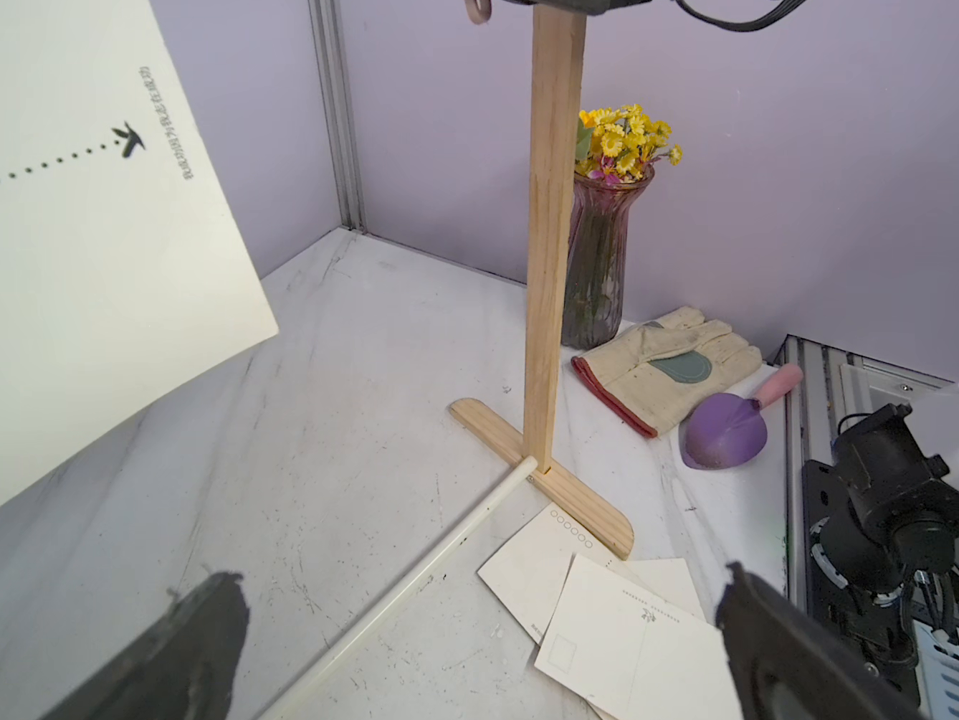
What move in the plane at right angles to the fingers makes the tool tip face the wooden post near [561, 26] head-on?
A. 3.8 centimetres right and 10.5 centimetres down
B. 3.8 centimetres left and 10.5 centimetres up
C. 3.8 centimetres right and 10.5 centimetres up
D. 3.8 centimetres left and 10.5 centimetres down
=> C. 3.8 centimetres right and 10.5 centimetres up
Going 40 centimetres along the direction the fingers point: short of the wooden post near [561, 26] still?
A. Yes
B. No
=> B. No
